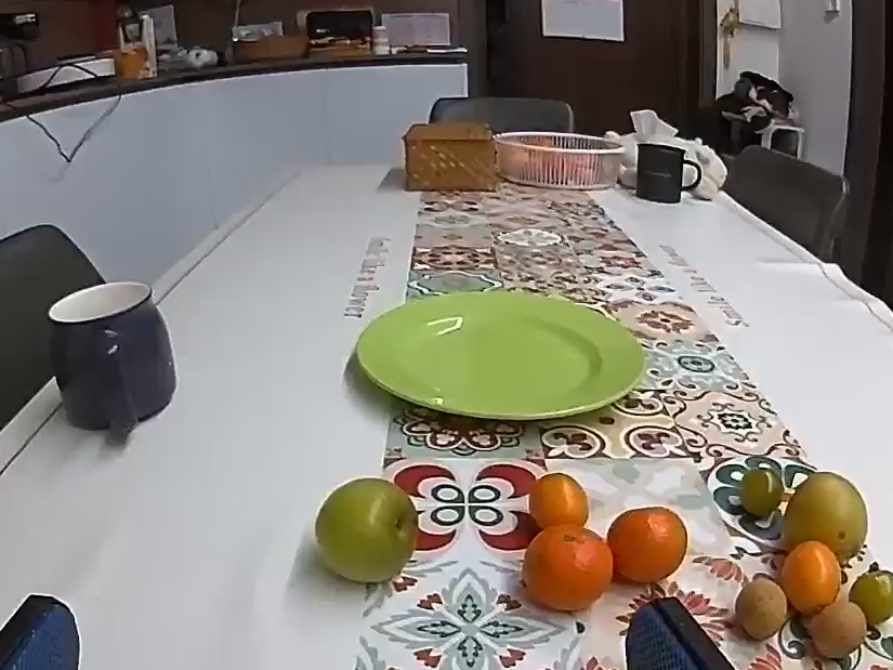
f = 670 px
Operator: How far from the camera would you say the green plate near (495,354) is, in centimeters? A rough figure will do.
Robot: Roughly 52 cm
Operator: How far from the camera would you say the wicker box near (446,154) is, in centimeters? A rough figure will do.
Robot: Roughly 107 cm
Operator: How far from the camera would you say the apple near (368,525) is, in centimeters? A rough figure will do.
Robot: Roughly 30 cm
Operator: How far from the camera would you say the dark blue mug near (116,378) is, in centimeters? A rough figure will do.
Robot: Roughly 42 cm
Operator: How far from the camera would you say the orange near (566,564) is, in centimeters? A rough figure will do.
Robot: Roughly 28 cm
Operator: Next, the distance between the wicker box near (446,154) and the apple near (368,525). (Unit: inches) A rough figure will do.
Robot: Roughly 37 in
